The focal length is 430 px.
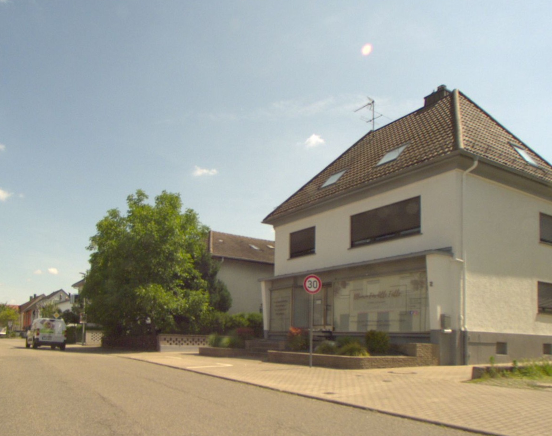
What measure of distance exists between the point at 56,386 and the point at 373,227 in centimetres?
1448

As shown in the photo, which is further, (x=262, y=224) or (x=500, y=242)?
(x=262, y=224)

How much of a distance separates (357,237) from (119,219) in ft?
46.2

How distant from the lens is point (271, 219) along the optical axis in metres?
24.5

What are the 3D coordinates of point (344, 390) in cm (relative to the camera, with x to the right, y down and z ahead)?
(152, 384, 951)

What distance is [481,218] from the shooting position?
17.8 meters

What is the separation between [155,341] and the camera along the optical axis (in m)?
23.2

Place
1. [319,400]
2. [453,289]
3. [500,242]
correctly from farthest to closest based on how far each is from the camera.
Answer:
[500,242] > [453,289] > [319,400]

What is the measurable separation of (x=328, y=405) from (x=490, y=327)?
11519 millimetres

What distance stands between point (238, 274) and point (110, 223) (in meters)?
9.82

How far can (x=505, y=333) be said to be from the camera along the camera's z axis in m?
17.7

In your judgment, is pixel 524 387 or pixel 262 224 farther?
pixel 262 224

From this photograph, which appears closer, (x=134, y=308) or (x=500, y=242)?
(x=500, y=242)

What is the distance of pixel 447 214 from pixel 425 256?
2.03 m

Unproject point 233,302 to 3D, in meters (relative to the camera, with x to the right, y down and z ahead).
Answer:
(-3.03, 5.77, 29.78)

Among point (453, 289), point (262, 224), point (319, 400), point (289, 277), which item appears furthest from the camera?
point (262, 224)

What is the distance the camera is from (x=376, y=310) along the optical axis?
1788 centimetres

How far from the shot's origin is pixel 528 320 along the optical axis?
1885 cm

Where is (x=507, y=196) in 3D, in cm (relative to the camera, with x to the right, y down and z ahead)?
(865, -57, 1917)

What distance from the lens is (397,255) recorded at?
18453 mm

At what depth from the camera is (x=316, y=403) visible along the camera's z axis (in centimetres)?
801

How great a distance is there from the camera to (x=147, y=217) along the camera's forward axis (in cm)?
2487

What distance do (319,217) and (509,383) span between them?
12895 millimetres
